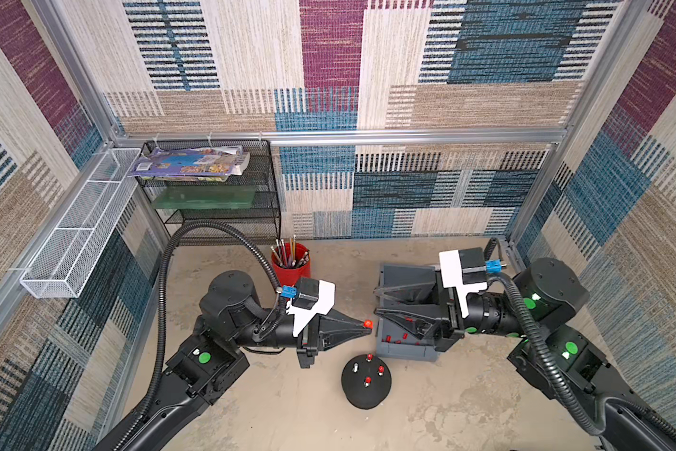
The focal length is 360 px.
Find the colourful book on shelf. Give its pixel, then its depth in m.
(210, 163), 0.836 m
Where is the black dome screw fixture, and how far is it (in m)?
(367, 379), 0.784 m
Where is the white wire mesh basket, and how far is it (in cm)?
(60, 266), 71.3 cm
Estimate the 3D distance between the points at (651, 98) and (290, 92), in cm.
76.4
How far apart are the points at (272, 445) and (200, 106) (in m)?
0.83
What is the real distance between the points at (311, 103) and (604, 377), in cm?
81.4
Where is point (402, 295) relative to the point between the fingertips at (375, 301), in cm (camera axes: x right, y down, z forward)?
3.9, -0.7, 2.5
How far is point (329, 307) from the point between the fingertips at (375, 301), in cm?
6.8
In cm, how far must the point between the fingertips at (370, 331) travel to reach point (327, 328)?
6.8
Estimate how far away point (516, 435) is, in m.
0.84
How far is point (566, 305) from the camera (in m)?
0.39
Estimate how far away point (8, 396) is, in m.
0.64
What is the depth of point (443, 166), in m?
1.06
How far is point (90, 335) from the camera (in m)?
0.86
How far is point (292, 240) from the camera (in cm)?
100.9
